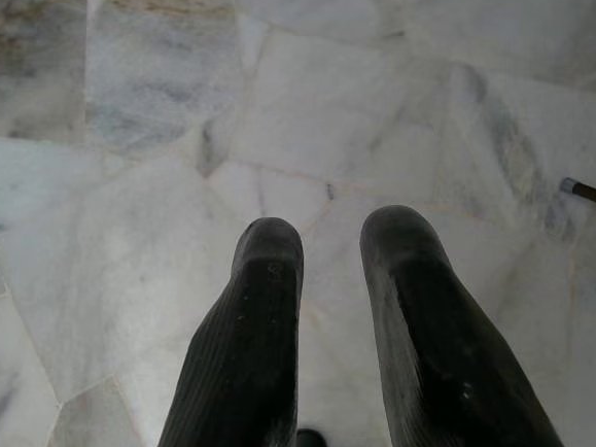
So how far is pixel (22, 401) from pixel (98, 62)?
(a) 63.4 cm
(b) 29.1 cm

a

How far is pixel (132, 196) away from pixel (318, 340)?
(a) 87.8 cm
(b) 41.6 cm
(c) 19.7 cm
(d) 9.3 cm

b

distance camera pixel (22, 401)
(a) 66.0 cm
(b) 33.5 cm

a

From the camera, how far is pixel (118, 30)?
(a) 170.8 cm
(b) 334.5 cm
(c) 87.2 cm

c

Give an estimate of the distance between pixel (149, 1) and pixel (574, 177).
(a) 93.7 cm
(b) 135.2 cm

a

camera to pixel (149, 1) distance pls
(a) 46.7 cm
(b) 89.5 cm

b

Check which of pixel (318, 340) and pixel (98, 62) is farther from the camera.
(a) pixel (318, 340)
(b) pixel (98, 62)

b

